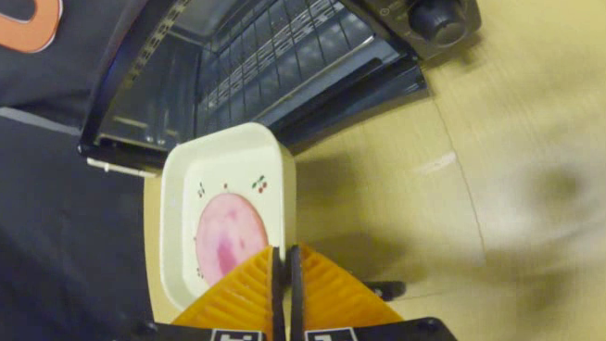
Input: How far is the spot at (x=243, y=248) from the spot at (x=445, y=88) in centimeters?
Output: 19.4 cm
Input: How far is the spot at (x=394, y=108) from the spot at (x=468, y=7) in centimeters?
Output: 11.0 cm
Input: How far is the tray near (x=222, y=161) from the spot at (x=382, y=69) in centimeters?
Output: 14.1 cm
Input: How far is the spot at (x=123, y=82) from the spot at (x=373, y=128) in centimeters?
Output: 20.6 cm
Input: The spot at (x=394, y=108) and the spot at (x=468, y=7): which of them is farther from the lens?
Output: the spot at (x=394, y=108)
Input: So how far away from us is the tray near (x=222, y=161) in this picture in centimeters?
Output: 21.5 cm
Input: Estimate the camera's range to the spot at (x=373, y=128). (Unit: centimeters)
Output: 24.2 cm
Input: What's the camera's distance to the spot at (x=123, y=82) in centimeters?
Output: 18.8 cm
